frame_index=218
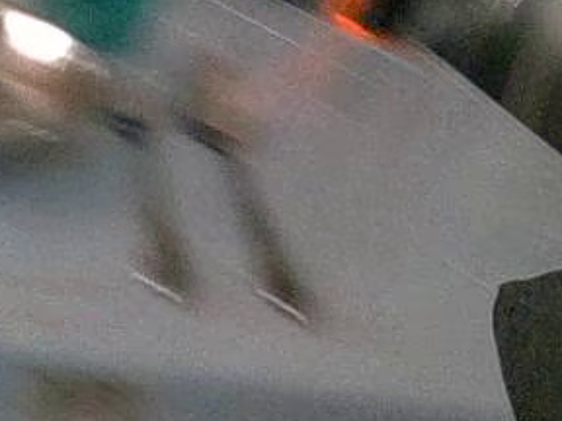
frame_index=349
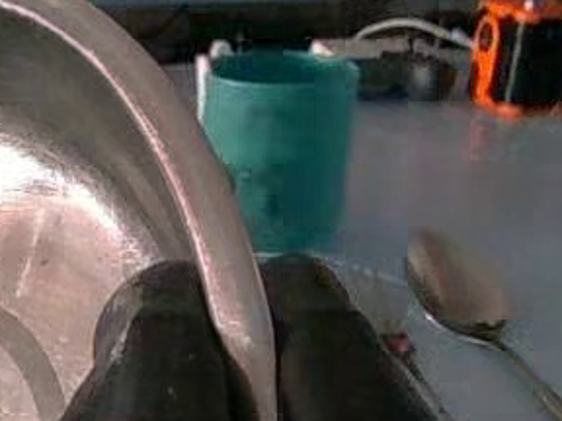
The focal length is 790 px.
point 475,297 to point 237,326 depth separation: 11 in
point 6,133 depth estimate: 6 in
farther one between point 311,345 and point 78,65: Point 78,65
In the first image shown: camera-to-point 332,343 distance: 11 in
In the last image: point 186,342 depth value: 3 in
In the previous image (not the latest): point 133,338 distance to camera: 10 in
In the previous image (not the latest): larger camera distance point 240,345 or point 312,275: Point 312,275
